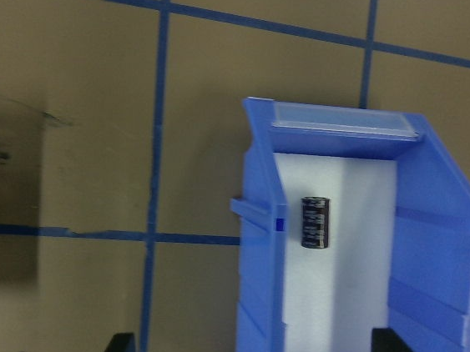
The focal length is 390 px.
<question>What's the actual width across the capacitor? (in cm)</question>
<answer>approx. 3.0 cm</answer>
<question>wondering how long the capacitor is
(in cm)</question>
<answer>approx. 5.8 cm</answer>
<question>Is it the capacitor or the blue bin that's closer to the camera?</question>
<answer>the blue bin</answer>
